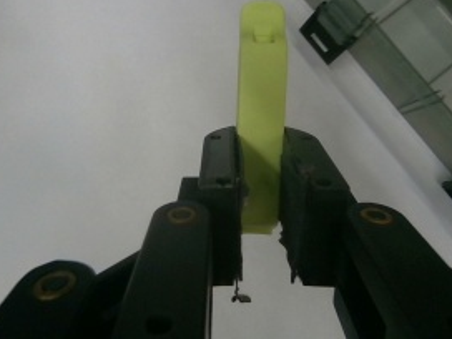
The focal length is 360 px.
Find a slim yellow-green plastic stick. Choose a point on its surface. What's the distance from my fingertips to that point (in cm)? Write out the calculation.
Where the fingertips would meet: pixel (250, 160), depth ≈ 11.2 cm
Slim yellow-green plastic stick: pixel (263, 27), depth ≈ 8.3 cm
Forward = object depth - fingertip depth = 8.3 - 11.2 = -2.9 cm
Right of the fingertips ≈ 0.1 cm
Down from the fingertips ≈ -3.2 cm
Distance = √(forward² + right² + down²) = √((-2.9)² + 0.1² + (-3.2)²) = 4.3 cm
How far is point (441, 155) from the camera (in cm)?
19.8
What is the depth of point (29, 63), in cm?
21.6
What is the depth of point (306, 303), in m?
0.199
